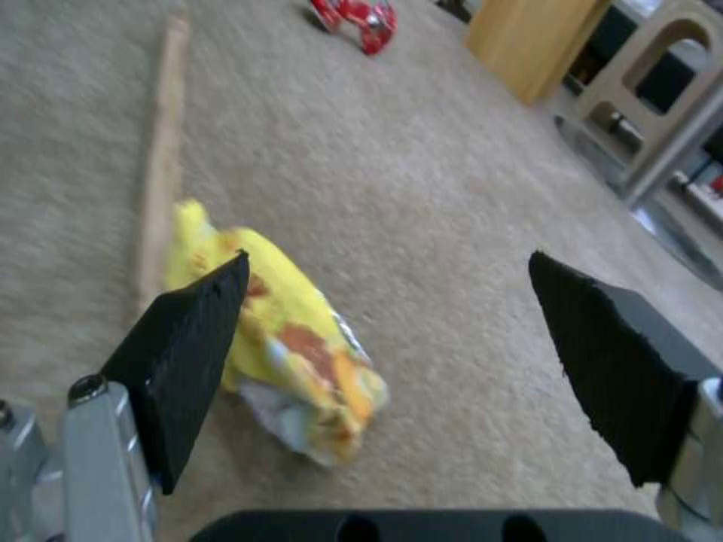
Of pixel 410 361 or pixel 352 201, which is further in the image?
pixel 352 201

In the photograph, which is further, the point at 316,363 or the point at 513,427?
the point at 513,427

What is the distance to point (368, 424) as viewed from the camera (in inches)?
7.28

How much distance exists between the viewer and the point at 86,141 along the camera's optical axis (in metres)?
0.193

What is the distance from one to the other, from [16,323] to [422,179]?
0.322m

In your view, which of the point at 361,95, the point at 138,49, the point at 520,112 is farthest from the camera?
the point at 520,112

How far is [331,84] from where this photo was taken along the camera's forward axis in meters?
0.395

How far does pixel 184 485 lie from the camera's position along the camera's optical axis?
0.440 ft

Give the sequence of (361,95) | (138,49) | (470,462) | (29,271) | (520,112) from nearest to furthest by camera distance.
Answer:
(29,271) < (470,462) < (138,49) < (361,95) < (520,112)

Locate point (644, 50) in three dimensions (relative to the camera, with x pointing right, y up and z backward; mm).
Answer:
(1059, 625, -1359)

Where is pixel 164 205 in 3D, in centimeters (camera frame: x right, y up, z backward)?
(-9.8, 2.4, -17.9)

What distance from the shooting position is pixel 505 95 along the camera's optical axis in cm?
89.9

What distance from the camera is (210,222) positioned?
206 millimetres

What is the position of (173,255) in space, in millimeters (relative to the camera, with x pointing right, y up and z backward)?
(-83, 5, -159)

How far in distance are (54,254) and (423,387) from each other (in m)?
0.189

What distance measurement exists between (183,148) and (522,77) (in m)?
0.937

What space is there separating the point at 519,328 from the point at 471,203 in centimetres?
13.7

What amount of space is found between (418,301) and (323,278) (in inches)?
2.91

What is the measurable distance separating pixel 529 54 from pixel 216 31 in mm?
843

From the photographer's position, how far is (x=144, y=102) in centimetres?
23.1

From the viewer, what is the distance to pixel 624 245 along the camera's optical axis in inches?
26.22

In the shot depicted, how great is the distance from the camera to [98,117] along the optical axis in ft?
0.673

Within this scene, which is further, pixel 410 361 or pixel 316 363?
pixel 410 361
